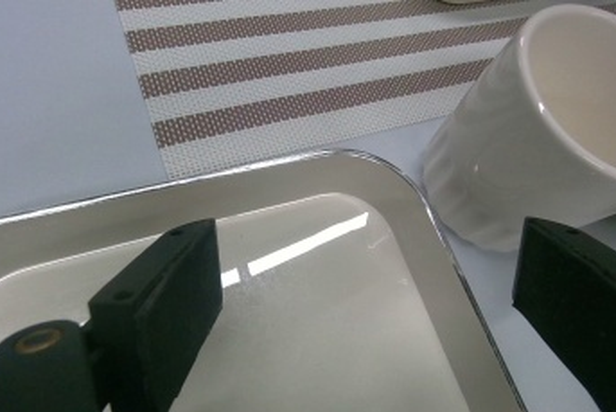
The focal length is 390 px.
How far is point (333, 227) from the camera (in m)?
0.144
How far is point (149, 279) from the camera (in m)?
0.067
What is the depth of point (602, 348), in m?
0.071
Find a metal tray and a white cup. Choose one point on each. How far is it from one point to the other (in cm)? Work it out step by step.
Metal tray: pixel (351, 346), depth ≈ 13.1 cm
White cup: pixel (561, 89), depth ≈ 14.2 cm
Gap in the image plane ≈ 11.9 cm
Depth gap = 14.2 - 13.1 = 1.1 cm
Total distance = √(gap in the image plane² + depth gap²) = √(11.9² + 1.1²) = 12.0 cm
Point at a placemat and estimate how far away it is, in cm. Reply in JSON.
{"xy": [279, 76], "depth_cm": 16.8}
